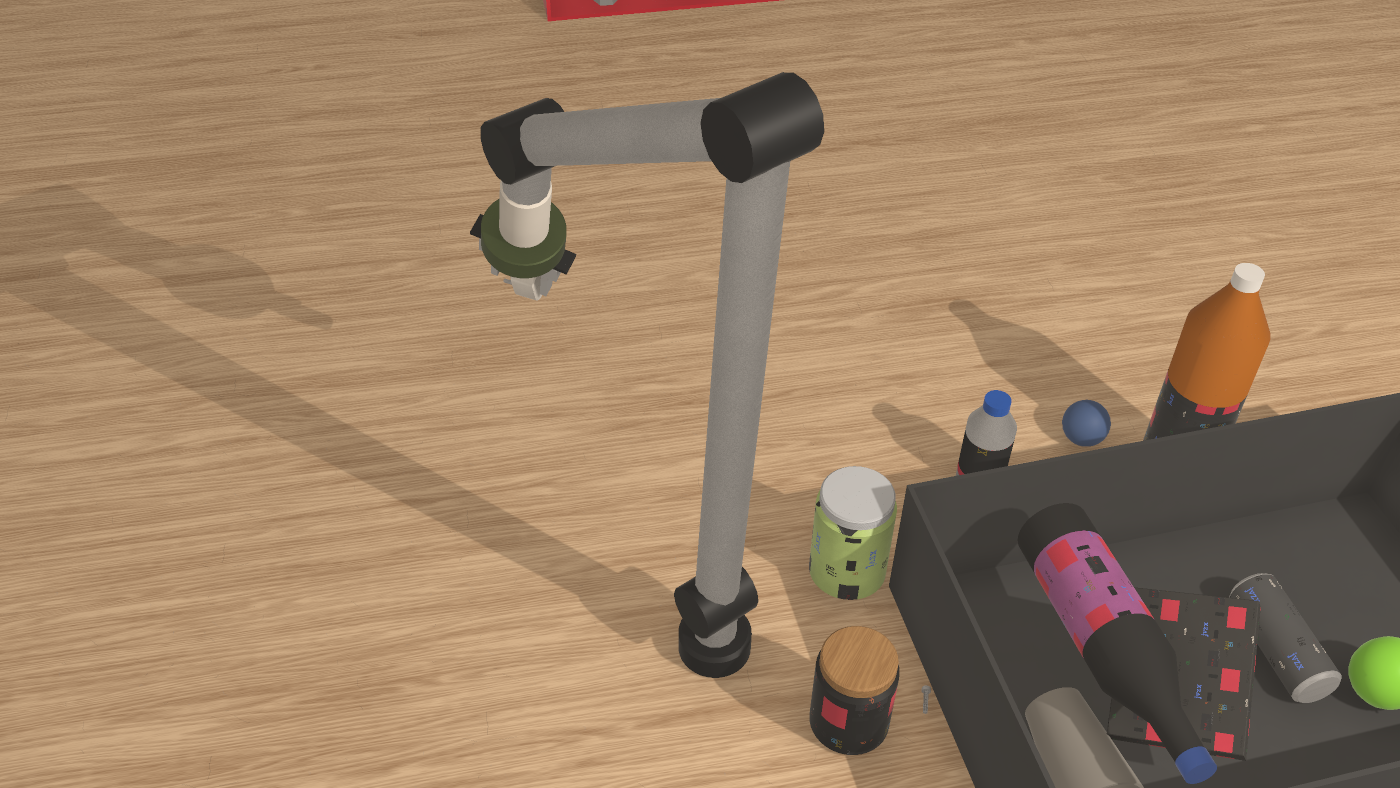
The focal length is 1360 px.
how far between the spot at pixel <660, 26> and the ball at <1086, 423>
Around 112 centimeters

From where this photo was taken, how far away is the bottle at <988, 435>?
Around 153 centimeters

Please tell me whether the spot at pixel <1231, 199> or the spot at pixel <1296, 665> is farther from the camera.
The spot at pixel <1231, 199>

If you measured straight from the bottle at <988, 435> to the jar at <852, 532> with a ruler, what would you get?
Around 23 centimeters

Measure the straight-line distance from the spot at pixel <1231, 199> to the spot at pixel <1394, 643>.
Around 84 centimeters

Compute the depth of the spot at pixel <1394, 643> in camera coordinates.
Around 136 centimeters

